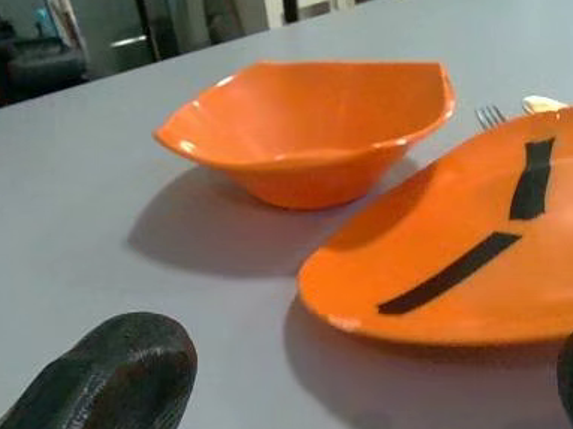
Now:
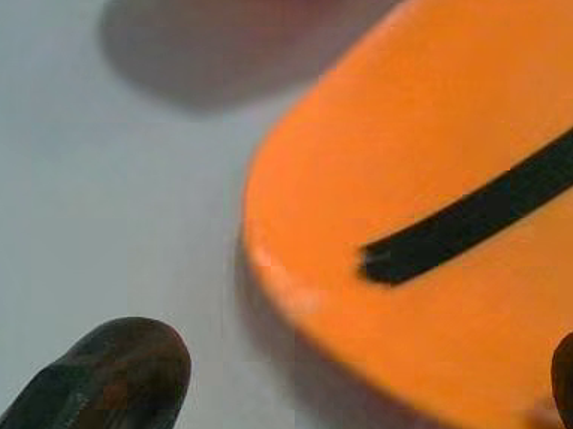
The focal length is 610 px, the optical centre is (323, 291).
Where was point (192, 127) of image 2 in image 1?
[130, 253]
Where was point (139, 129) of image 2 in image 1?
[93, 252]
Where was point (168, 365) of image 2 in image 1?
on the gripper
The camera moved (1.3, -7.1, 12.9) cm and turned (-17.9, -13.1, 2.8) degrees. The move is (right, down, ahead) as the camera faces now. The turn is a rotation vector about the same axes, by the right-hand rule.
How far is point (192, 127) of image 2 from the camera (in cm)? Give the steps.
In image 1: (130, 253)
Lens distortion: small
Without the rotation = (130, 253) rotated by (17.9, 13.1, -2.8) degrees = (262, 64)
Shift in x = 262 - 192 = 70 px
Pixels from centre = 262 - 323 = -61 px
Depth = (focal length × move right - pixels from centre × move ahead) / shift = (610 × 1.3 - (-61) × 12.9) / 70 = (793 - (-786.9)) / 70 = 1579.9 / 70 = 22.6 cm
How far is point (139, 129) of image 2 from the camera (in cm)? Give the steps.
In image 1: (93, 252)
Lens distortion: small
Without the rotation = (93, 252) rotated by (17.9, 13.1, -2.8) degrees = (227, 66)
Shift in x = 227 - 139 = 88 px
Pixels from centre = 227 - 323 = -96 px
Depth = (focal length × move right - pixels from centre × move ahead) / shift = (610 × 1.3 - (-96) × 12.9) / 88 = (793 - (-1238.4)) / 88 = 2031.4 / 88 = 23.1 cm
